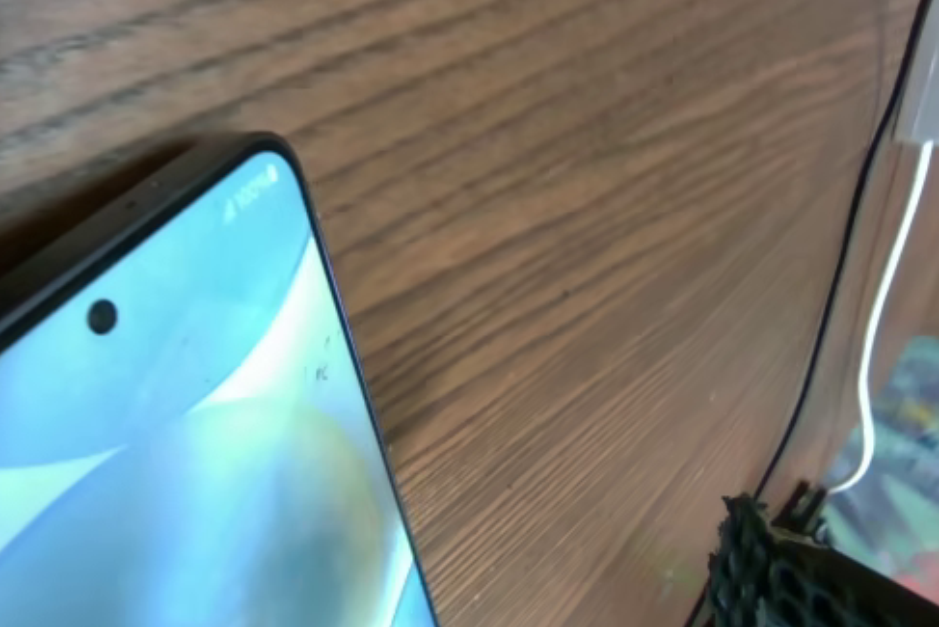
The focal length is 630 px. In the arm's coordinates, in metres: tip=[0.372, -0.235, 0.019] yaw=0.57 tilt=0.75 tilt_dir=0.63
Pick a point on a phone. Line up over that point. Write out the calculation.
Phone: pixel (110, 496)
Spot straight below the gripper: (339, 470)
Gap right in the picture ≈ -0.036 m
Gap up in the picture ≈ 0.017 m (measured parallel to the ground, though from here the point appears below the landing spot)
Picture right, in the arm's axes = (cos(yaw), sin(yaw)) = (cos(0.57), sin(0.57)) = (0.842, 0.540)
Picture up, in the arm's axes = (-sin(yaw), cos(yaw)) = (-0.540, 0.842)
Move = gap right × picture right + gap up × picture up = -0.036 × (0.842, 0.540) + 0.017 × (-0.540, 0.842) = (-0.039, -0.005) m
Goal = tip + move = (0.372, -0.235) + (-0.039, -0.005) = (0.333, -0.240) m
Distance to move = √((-0.039)² + (-0.005)²) = 0.039 m
Lined up already (within 0.02 m)? 0.039 ≥ 0.02, so no
